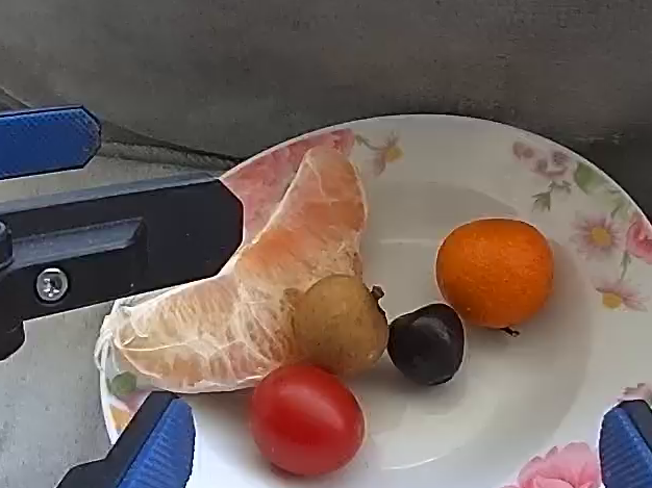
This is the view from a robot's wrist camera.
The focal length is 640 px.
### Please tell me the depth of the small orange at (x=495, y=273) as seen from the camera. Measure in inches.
7.4 in

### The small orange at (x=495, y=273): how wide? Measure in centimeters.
3.7 cm

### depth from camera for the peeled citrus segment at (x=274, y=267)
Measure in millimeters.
198 mm

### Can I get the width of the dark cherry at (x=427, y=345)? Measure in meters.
0.023 m

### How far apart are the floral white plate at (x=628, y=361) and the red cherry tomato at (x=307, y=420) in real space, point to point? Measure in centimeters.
8.9 cm

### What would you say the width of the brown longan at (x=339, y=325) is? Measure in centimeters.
2.8 cm

